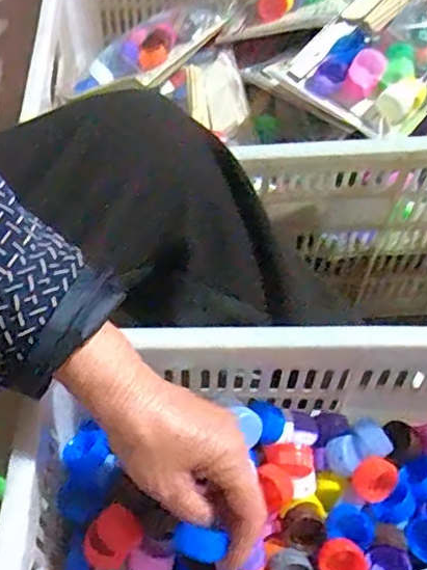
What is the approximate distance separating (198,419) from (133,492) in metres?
0.123

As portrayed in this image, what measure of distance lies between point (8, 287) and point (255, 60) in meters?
0.459

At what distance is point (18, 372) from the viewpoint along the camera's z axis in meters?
0.338

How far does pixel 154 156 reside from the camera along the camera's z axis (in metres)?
0.492

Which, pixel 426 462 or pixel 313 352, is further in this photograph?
pixel 426 462

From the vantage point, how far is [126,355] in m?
0.364

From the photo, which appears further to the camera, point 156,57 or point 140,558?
point 156,57

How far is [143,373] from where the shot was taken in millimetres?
369

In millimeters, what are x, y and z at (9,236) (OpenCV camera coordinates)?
(-115, -27, 331)

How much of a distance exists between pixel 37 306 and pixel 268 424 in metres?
0.233

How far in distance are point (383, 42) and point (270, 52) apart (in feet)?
0.401

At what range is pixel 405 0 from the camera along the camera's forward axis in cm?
64.1

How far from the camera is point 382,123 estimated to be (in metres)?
0.603

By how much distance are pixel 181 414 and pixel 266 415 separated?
0.451 feet

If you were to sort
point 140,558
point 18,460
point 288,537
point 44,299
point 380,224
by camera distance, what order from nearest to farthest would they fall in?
point 44,299 → point 18,460 → point 140,558 → point 288,537 → point 380,224

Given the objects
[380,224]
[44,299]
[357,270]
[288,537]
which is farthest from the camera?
[357,270]

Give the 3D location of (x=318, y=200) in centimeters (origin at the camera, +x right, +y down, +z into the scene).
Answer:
(10.1, -8.3, 61.4)

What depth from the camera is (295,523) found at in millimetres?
483

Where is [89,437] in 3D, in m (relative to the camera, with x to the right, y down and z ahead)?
(-0.097, 0.119, 0.467)

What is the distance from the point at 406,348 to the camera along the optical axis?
442 mm

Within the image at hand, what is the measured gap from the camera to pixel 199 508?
0.372 m

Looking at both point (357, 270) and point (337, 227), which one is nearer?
point (337, 227)

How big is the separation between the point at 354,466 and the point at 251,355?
13.4cm
